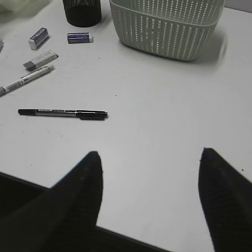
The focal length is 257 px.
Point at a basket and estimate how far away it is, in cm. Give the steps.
Pixel: (165, 27)
Endpoints: (115, 30), (214, 30)
Size in pixels = 214 - 115 = 99 px
Real size ≈ 18.7 cm
Depth = focal length × real size / size in pixels = 257 × 18.7 / 99 = 48.5 cm
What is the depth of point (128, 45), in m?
0.526
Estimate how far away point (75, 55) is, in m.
0.497
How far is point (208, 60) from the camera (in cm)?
51.7
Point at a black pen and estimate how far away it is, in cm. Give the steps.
Pixel: (63, 112)
Endpoints: (18, 112), (107, 115)
Size in pixels = √((107 - 18)² + (115 - 112)²) = 89 px
Real size ≈ 13.7 cm
Depth = focal length × real size / size in pixels = 257 × 13.7 / 89 = 39.6 cm
